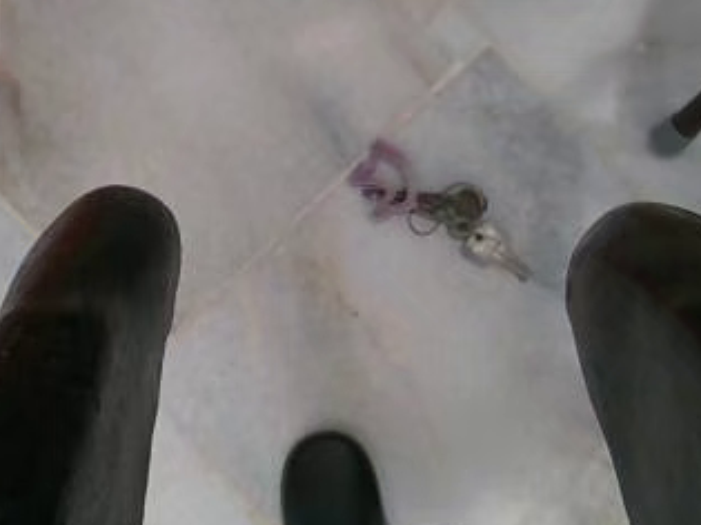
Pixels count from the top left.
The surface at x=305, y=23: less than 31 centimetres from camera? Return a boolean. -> False
